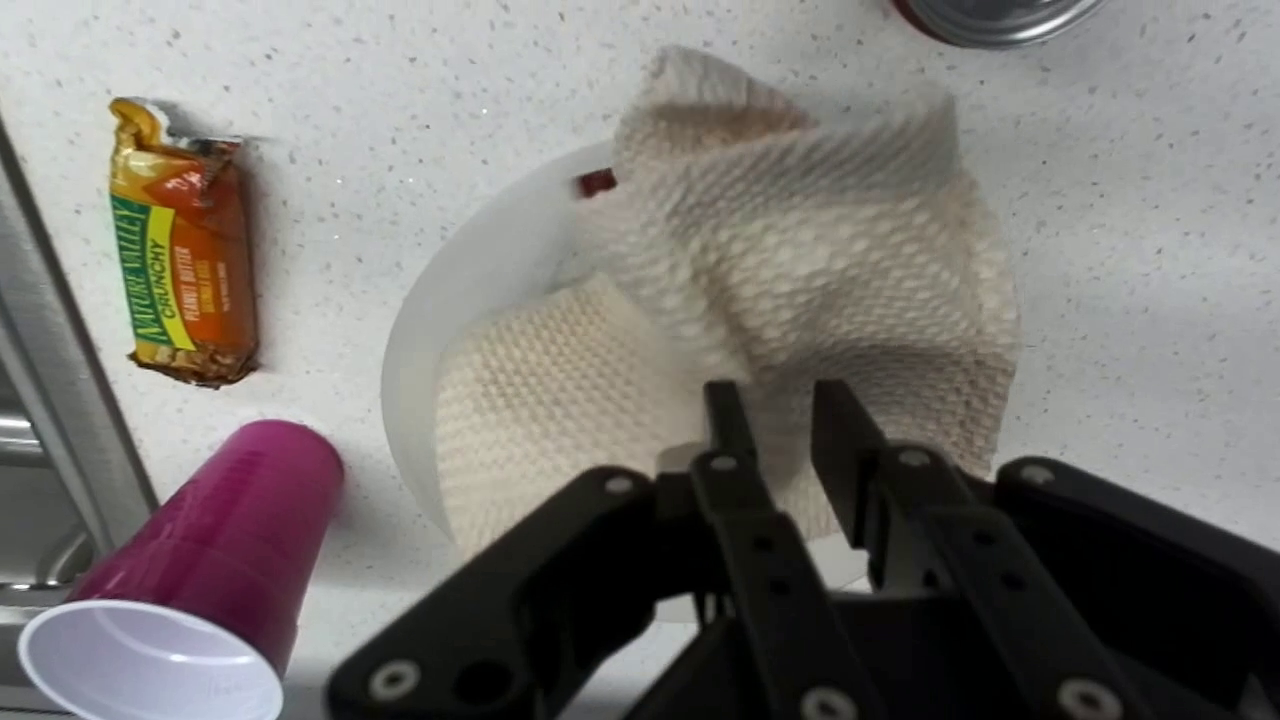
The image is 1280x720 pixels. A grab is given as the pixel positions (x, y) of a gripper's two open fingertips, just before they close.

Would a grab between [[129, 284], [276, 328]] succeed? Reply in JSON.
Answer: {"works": true}

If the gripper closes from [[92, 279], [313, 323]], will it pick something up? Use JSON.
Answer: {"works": true}

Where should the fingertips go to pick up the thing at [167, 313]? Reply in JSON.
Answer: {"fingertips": [[108, 215], [288, 302]]}

